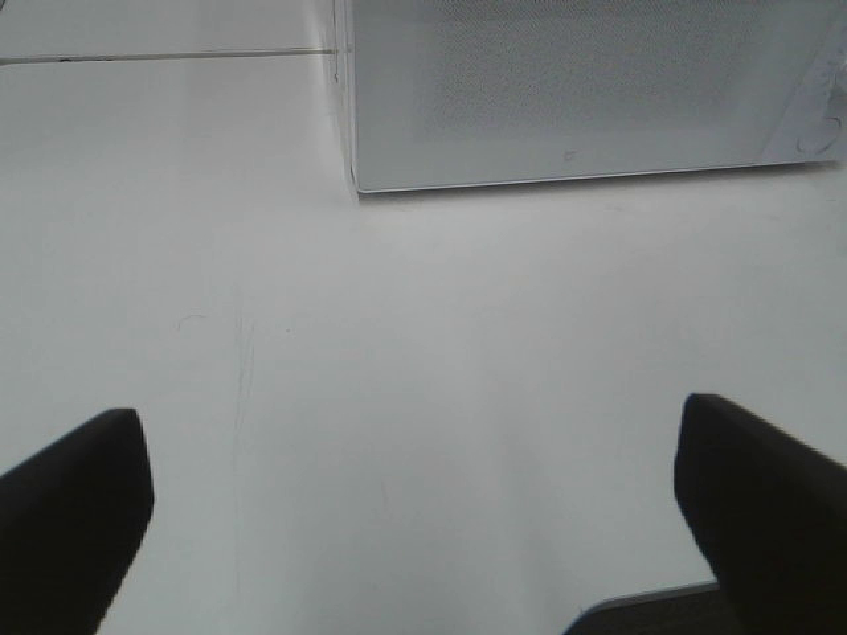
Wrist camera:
Tell me the sideways distance I'd have to cover to line up with the microwave at <463, 93>. Give it in centimeters. Format: JSON Use signs: + is right.
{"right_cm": 3.5}
If the hand keeps moving straight where it points, how far until the fingertips are level with the microwave at <463, 93> in centimeters? Format: JSON
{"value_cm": 37.3}
how far up or down should you move the gripper, in its own frame, to line up on the microwave at <463, 93> in centimeters? Format: JSON Use signs: + is up.
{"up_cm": 3.8}
